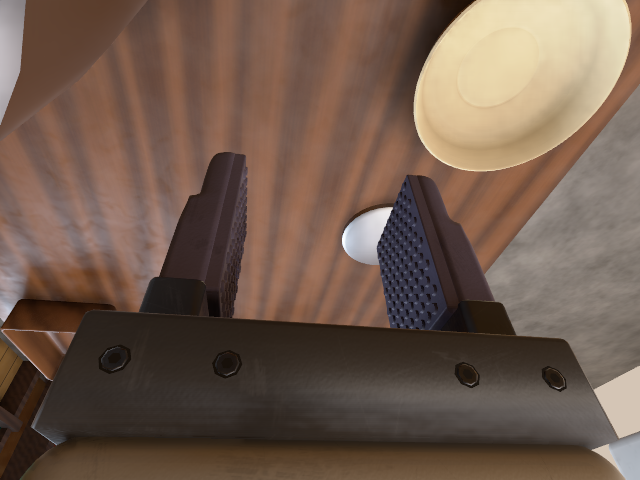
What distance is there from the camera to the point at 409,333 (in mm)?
70

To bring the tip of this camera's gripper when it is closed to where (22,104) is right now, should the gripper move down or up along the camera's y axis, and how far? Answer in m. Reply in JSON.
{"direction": "up", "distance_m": 0.032}

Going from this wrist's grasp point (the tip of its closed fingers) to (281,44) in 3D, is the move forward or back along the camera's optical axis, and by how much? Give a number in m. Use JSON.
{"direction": "forward", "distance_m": 0.208}

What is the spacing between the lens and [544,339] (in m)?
0.075

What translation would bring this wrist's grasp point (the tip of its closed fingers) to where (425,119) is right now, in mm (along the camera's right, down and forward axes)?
(107, -110, 234)

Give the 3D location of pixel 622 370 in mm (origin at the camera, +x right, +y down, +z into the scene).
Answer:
(2636, 1137, 3138)

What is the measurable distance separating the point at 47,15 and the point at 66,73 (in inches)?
1.72

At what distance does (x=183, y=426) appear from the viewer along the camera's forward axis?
5.3 cm

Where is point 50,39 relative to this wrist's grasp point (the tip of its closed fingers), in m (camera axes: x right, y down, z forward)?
(-0.081, -0.048, -0.023)

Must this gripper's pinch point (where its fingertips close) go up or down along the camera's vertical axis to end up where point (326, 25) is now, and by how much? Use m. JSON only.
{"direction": "up", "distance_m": 0.183}

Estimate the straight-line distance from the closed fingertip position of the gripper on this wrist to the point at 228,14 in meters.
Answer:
0.278

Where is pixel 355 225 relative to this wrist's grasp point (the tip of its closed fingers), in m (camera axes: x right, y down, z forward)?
(0.049, -0.008, 0.370)

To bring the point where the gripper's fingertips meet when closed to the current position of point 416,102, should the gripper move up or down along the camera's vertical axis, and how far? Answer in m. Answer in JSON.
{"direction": "up", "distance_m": 0.114}

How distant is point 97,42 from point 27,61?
2.26 inches

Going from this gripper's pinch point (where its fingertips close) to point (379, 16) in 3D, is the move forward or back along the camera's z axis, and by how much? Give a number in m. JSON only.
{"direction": "forward", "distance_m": 0.193}

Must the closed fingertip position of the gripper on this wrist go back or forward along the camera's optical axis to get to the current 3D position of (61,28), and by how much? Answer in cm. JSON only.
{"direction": "back", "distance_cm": 1.9}

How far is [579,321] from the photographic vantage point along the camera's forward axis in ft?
8.147

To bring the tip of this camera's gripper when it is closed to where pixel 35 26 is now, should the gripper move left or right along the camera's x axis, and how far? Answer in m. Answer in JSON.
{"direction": "left", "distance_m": 0.077}

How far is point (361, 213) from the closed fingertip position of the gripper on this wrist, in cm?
36.8

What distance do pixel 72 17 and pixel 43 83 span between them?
2.5 centimetres
